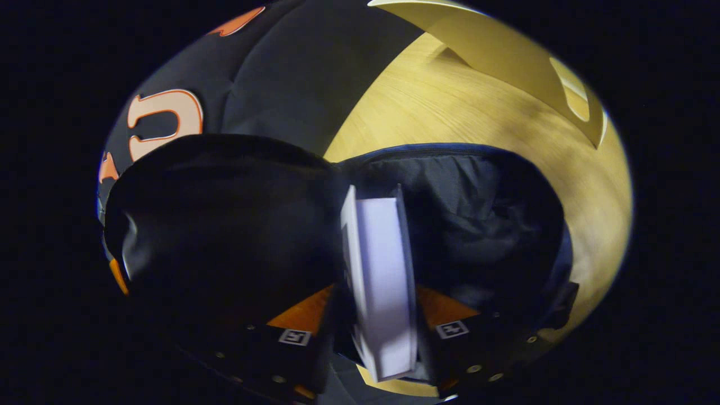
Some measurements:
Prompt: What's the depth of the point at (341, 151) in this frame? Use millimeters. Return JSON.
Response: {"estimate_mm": 461}

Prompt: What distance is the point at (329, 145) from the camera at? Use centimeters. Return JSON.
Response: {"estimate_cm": 51.7}

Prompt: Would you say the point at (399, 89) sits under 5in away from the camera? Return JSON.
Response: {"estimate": false}

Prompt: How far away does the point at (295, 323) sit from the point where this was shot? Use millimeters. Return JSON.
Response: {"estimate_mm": 70}

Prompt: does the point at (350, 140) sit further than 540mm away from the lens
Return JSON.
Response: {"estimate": false}

